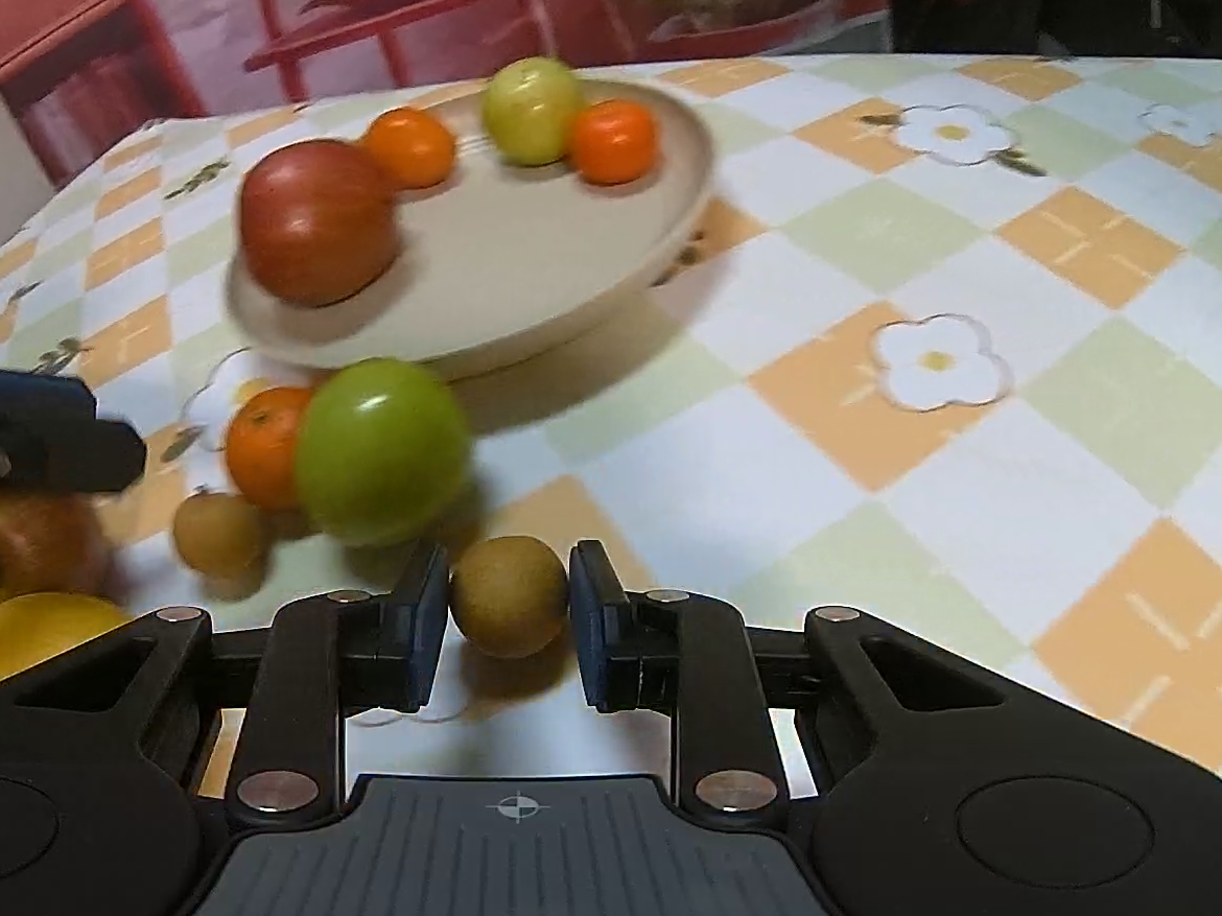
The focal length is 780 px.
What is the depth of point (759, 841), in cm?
5.1
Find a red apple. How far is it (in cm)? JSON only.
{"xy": [314, 213], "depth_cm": 26.9}
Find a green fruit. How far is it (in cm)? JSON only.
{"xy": [384, 444], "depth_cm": 18.5}
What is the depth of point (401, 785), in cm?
5.9
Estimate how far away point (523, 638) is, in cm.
13.5
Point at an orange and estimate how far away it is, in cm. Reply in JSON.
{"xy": [262, 430], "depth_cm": 21.6}
